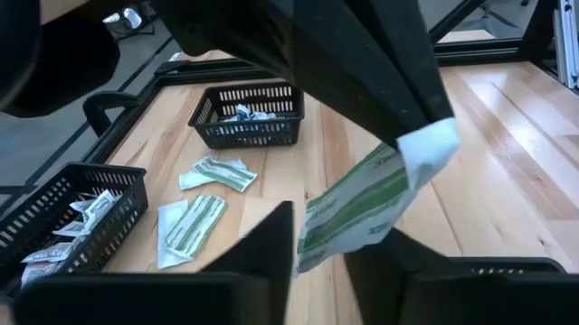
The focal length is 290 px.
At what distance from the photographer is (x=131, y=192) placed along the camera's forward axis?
12.25 inches

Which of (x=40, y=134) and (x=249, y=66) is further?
(x=40, y=134)

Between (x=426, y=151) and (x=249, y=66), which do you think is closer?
(x=426, y=151)

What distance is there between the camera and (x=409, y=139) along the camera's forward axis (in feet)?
0.207

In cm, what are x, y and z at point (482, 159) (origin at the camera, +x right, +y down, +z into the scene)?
(23.9, -0.7, 36.3)

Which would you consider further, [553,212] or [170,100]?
[170,100]

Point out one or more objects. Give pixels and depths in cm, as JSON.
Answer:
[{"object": "green-striped strip", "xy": [362, 207], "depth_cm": 7.5}]

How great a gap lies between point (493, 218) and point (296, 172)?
221 millimetres

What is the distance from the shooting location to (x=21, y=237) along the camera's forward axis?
30.2 cm

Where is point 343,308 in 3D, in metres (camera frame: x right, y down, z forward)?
(0.044, 0.122, 0.248)

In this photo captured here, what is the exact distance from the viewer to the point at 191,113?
51.7cm

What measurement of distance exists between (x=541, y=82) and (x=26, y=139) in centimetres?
291.4

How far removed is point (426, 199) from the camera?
12.83 inches

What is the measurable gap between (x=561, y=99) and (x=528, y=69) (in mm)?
108

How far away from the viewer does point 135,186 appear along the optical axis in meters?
0.315

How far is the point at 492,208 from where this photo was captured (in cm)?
30.8

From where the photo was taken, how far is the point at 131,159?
43.2cm

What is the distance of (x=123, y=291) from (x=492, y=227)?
341 mm
